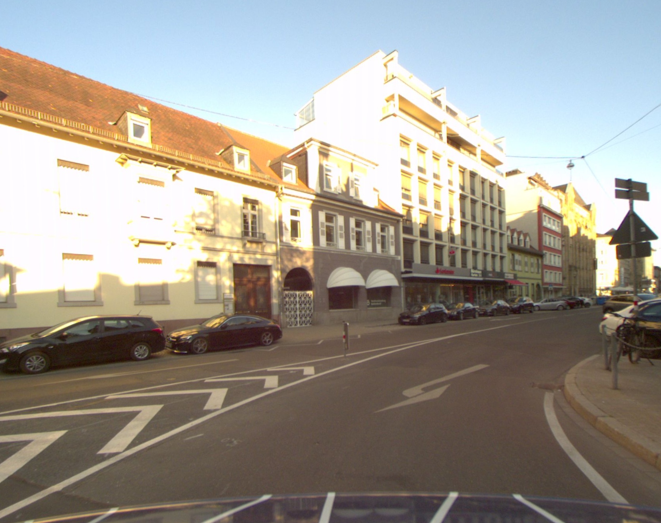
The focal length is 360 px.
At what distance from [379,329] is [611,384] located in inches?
609

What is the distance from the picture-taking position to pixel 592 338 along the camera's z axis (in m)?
13.9

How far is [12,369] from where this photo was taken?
9.17 m

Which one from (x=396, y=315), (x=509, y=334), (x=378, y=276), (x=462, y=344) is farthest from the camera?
(x=396, y=315)

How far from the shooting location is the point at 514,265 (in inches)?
1915

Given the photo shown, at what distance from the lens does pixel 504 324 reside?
22.0 m

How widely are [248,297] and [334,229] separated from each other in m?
8.13

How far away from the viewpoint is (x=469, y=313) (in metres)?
27.5

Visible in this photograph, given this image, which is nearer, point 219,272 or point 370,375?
point 370,375

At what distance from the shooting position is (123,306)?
601 inches

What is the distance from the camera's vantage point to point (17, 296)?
1295 centimetres

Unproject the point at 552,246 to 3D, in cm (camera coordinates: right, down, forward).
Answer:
(3678, -219, 6058)

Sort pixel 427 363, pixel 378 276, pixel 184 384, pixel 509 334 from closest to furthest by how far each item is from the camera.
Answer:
pixel 184 384, pixel 427 363, pixel 509 334, pixel 378 276

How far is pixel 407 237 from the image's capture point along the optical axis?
3094cm

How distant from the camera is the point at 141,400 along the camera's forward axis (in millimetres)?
6524

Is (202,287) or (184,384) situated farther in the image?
(202,287)

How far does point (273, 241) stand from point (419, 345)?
1110cm

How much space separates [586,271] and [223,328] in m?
87.2

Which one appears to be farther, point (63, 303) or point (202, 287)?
point (202, 287)

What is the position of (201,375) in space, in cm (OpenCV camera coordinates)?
(-328, 292, 893)

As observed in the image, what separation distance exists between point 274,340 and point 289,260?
765cm

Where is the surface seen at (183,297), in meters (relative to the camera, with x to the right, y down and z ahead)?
(-6.94, 1.77, 17.10)

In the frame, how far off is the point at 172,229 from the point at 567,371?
1563 centimetres
